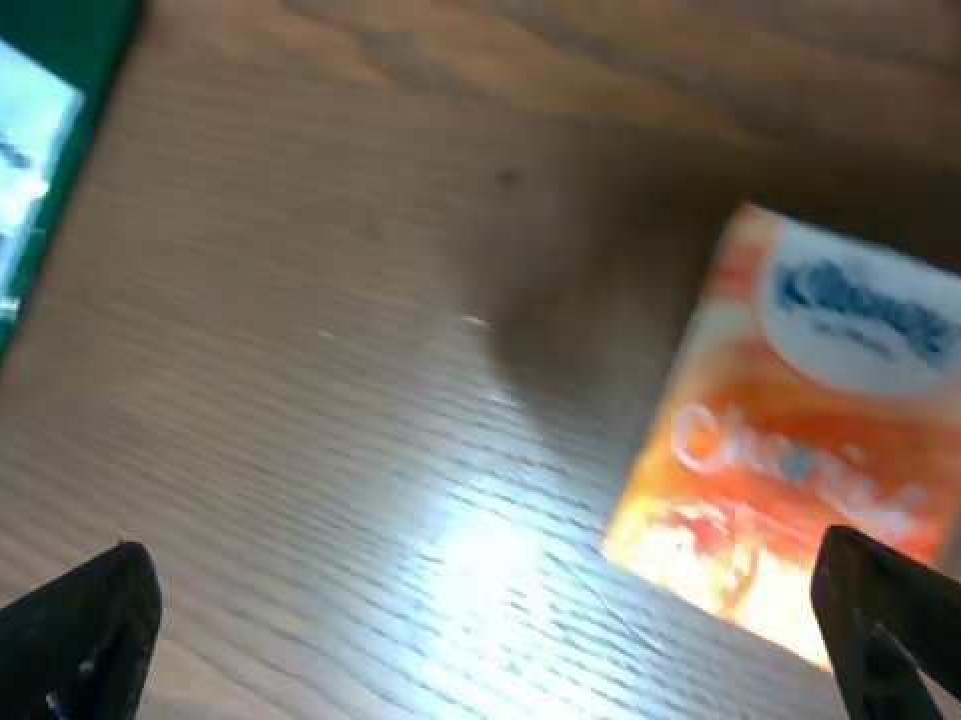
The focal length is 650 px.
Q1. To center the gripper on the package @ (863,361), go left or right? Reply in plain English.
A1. Compared with the jaws, the package @ (863,361) is off to the right.

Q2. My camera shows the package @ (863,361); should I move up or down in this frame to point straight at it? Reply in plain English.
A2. Judging by the wrist camera, the tool tip reaches alignment with the package @ (863,361) by moving up.

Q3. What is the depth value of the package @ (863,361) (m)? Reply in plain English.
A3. The distance from the camera to the package @ (863,361) is 0.109 metres.

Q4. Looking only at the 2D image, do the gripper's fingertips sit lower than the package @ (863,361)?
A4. Yes.

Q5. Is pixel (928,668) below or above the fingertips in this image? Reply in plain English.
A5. In the image, pixel (928,668) is below the fingertips.

